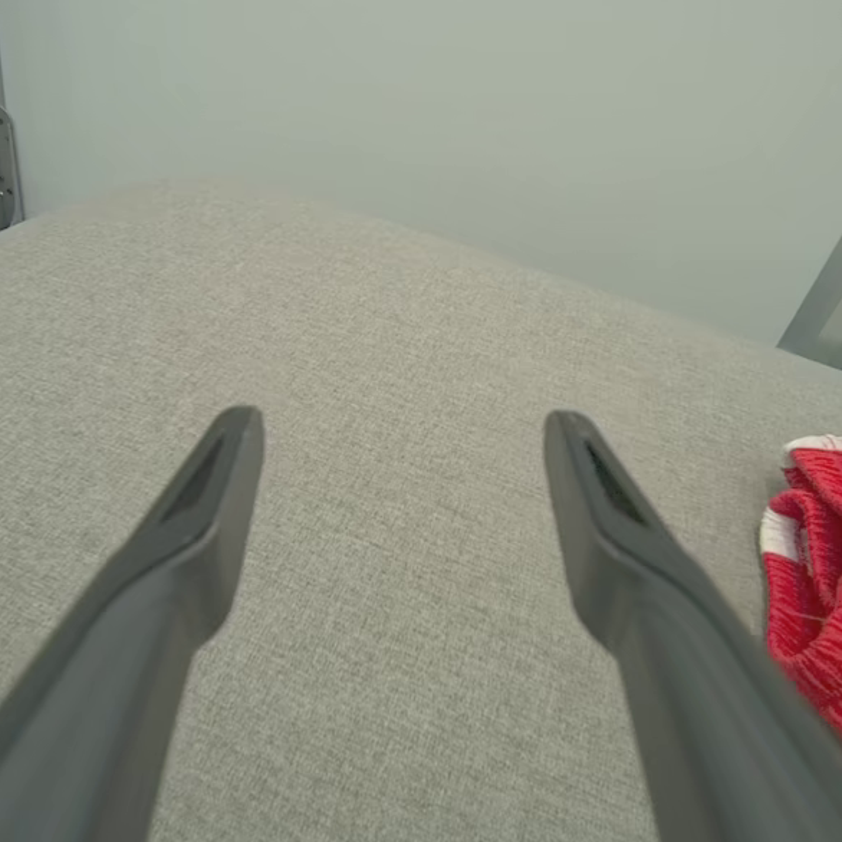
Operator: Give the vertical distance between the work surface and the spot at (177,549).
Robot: It's 13.8 cm up.
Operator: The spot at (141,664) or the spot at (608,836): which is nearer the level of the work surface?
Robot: The spot at (608,836) is lower.
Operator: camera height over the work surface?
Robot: It's 20.5 cm up.
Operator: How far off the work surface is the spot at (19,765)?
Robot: It's 14.0 cm up.
